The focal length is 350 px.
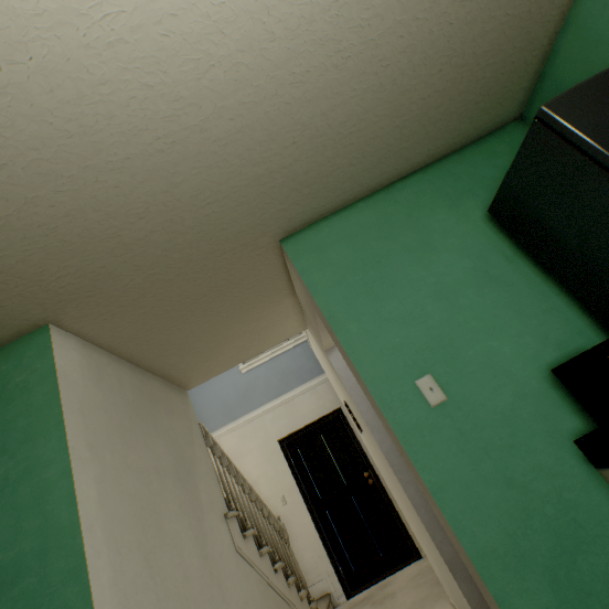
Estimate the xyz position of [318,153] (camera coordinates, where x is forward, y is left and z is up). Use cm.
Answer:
(170, -6, 72)

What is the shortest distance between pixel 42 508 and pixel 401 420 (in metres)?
1.52

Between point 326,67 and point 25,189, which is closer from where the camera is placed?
point 25,189

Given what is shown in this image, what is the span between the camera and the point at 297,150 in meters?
1.62

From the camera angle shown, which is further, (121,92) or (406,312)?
(406,312)

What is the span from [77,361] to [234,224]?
1.10 m

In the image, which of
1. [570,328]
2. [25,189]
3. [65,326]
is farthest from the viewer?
[65,326]

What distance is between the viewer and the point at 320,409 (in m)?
5.62

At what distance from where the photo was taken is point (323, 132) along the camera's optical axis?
1.61 meters

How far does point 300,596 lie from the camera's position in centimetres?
342

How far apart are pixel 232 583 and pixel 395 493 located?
5.01ft

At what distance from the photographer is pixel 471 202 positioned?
202cm

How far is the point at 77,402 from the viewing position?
1.65 meters

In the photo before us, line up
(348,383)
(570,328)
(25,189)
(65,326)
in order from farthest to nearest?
1. (348,383)
2. (65,326)
3. (570,328)
4. (25,189)

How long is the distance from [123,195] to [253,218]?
0.64m

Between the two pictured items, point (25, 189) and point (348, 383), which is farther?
point (348, 383)

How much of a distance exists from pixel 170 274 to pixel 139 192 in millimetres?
552

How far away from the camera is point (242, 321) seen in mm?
2657

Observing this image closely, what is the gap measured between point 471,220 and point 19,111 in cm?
200

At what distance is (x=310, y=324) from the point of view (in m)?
2.85

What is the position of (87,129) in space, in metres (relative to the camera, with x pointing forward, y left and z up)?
(1.14, 0.72, 0.58)

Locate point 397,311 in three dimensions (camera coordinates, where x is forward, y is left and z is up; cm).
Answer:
(180, -46, -4)

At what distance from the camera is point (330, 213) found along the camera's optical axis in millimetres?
2109
